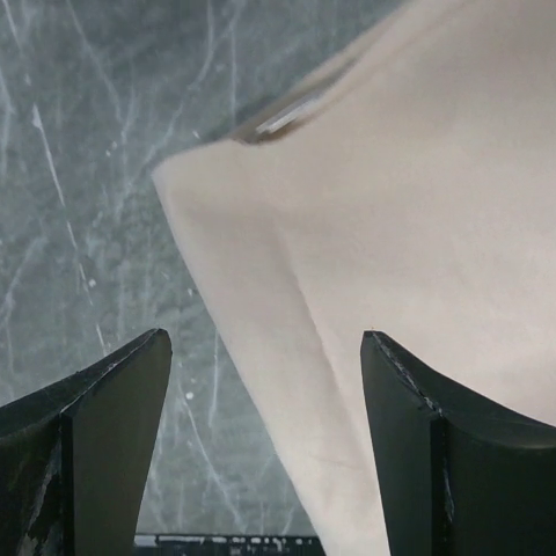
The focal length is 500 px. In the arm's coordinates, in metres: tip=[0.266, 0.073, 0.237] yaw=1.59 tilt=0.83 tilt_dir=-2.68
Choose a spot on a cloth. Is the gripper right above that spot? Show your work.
Cloth: at (502, 209)
Where the gripper would land: (403, 269)
Gap right in the image ≈ 0.055 m
Gap up in the image ≈ 0.037 m
Image right, in the arm's axes = (cos(yaw), sin(yaw)) = (cos(1.59), sin(1.59)) = (-0.019, 1.000)
Image up, in the arm's axes = (-sin(yaw), cos(yaw)) = (-1.000, -0.019)
Move = gap right × image right + gap up × image up = 0.055 × (-0.019, 1.000) + 0.037 × (-1.000, -0.019) = (-0.038, 0.054) m
Target = tip + move = (0.266, 0.073) + (-0.038, 0.054) = (0.228, 0.127) m
Distance to move = √((-0.038)² + 0.054²) = 0.066 m
Lined up (within 0.02 m)? 0.066 ≥ 0.02, so no
